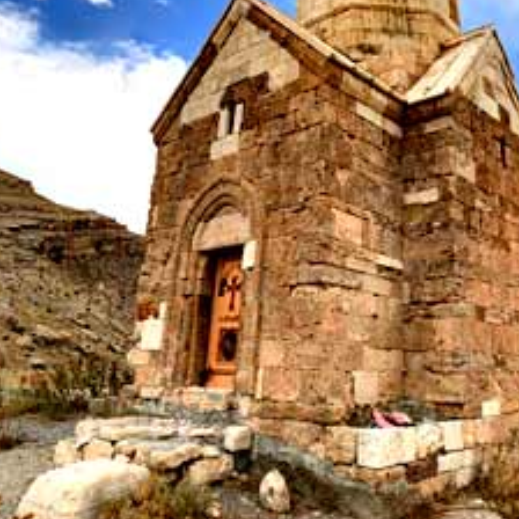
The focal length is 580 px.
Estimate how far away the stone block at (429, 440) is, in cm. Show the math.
Endpoints: (425, 422), (425, 457)
True size ≈ 32.4 cm
Size in the image = 457 - 422 = 35 px
Distance = focal length × true size / size in the image = 580 × 32.4 / 35 = 536.9 cm
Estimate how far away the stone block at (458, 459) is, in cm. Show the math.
Endpoints: (437, 464), (475, 457)
True size ≈ 37.6 cm
Size in the image = √((475 - 437)² + (464 - 457)²) = 39 px
Distance = focal length × true size / size in the image = 580 × 37.6 / 39 = 559.2 cm
